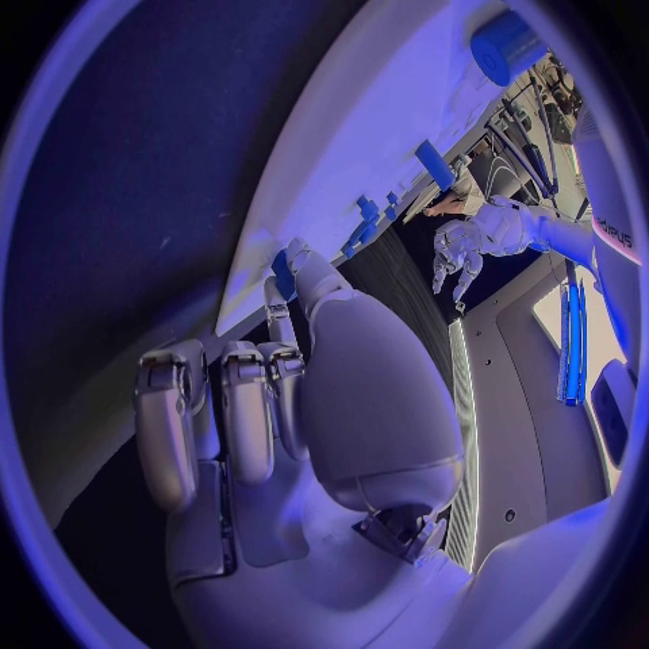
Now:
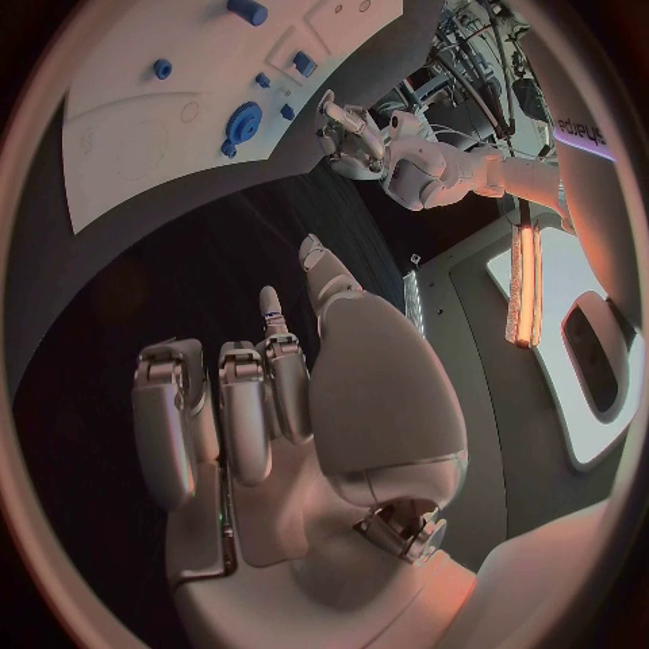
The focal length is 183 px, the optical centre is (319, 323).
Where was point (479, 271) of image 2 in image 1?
[525, 316]
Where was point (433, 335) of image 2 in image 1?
[481, 387]
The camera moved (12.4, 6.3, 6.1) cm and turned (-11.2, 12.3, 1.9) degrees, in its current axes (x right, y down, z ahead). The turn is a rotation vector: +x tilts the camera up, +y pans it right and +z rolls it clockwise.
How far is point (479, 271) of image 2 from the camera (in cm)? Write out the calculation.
Same point in image 1: (525, 316)
Lens distortion: too large to triangulate
Depth by eye ≈ 172.0 cm
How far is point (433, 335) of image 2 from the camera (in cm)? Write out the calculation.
Same point in image 1: (481, 387)
Lens distortion: too large to triangulate
Depth by eye ≈ 172.8 cm
